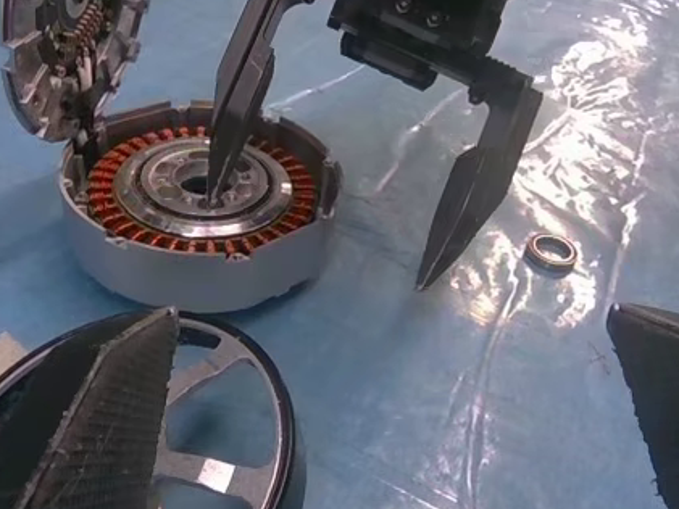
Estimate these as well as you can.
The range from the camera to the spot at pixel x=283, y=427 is 13 centimeters.
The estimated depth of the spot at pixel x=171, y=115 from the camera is 24 centimeters.
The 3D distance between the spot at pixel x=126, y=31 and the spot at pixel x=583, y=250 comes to 20 centimeters.
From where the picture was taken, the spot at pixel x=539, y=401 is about 20 centimeters away.
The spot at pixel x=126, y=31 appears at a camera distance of 22 centimeters.
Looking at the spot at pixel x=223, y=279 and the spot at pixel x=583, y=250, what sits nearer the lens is the spot at pixel x=223, y=279.
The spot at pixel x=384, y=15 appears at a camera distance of 20 centimeters.
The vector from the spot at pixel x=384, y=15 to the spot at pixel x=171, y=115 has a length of 9 centimeters.
